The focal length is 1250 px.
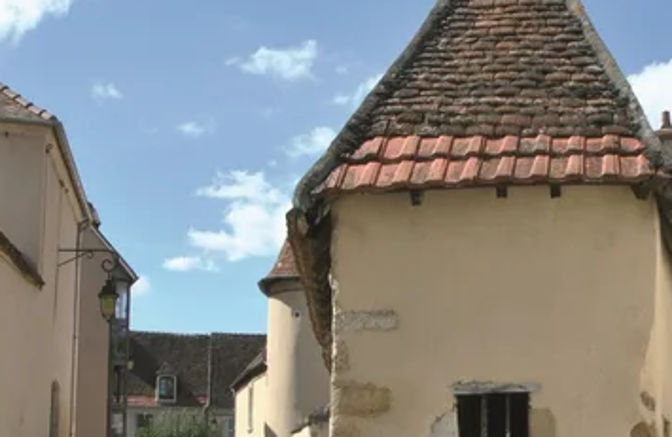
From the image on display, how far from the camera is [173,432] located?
52907 mm

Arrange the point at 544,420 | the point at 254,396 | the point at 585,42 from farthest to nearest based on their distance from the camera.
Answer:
1. the point at 254,396
2. the point at 585,42
3. the point at 544,420

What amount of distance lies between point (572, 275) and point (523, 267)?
280 mm

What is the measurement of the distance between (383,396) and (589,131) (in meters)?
1.94

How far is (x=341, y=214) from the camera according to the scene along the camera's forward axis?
7.22 meters

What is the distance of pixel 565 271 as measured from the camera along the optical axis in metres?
6.91

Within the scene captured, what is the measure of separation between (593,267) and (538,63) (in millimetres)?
1579

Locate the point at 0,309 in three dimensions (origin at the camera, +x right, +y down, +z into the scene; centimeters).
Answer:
(-409, 113, 1582)

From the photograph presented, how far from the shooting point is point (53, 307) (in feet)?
65.0

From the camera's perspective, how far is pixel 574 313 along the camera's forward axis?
686 centimetres

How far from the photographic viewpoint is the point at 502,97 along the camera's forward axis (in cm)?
760

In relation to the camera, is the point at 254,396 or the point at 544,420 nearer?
the point at 544,420

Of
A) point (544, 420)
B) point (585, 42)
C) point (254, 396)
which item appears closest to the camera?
point (544, 420)

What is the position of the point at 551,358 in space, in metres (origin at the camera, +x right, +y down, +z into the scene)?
(1.20, 0.78, 6.83)

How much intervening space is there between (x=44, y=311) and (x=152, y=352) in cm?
4559

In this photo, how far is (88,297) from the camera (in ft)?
83.8

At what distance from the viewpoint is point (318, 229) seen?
757cm

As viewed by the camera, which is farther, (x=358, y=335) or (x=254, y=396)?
(x=254, y=396)

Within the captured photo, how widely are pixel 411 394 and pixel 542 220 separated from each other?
4.04ft

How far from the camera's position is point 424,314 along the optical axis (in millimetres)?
7028

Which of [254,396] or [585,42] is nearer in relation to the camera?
[585,42]

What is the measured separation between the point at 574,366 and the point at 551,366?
0.41 feet

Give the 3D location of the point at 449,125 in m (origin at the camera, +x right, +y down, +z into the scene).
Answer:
(0.68, -0.55, 7.43)
